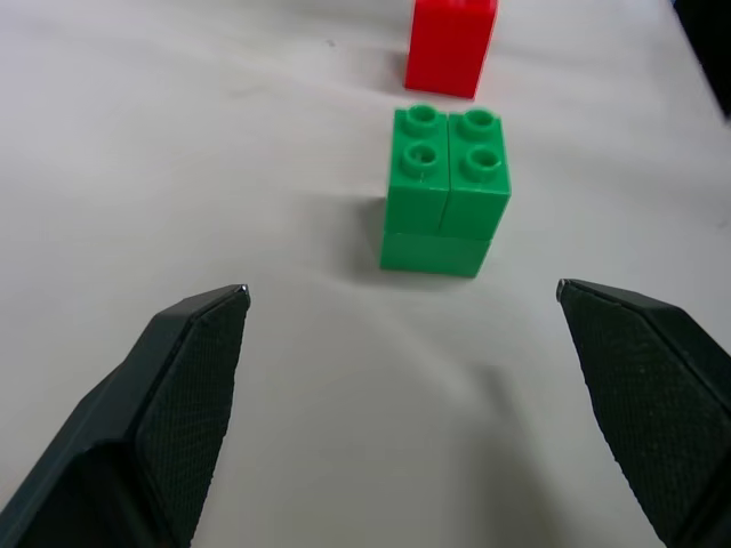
Can you measure the green cube at (442, 188) to the point at (501, 437)?
around 6.4 cm
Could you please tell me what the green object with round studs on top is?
A stack of toy building bricks
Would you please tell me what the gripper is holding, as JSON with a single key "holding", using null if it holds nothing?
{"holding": null}
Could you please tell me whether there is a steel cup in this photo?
No, there is no steel cup in this photo.
Of the two, the green cube at (442, 188) and the point at (696, 446), which one is farther back?
the green cube at (442, 188)
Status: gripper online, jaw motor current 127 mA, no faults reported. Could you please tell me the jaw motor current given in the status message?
The jaw motor current is 127 mA.
What is the direct line distance between the point at (193, 458) and the point at (474, 440)?
around 6.9 cm
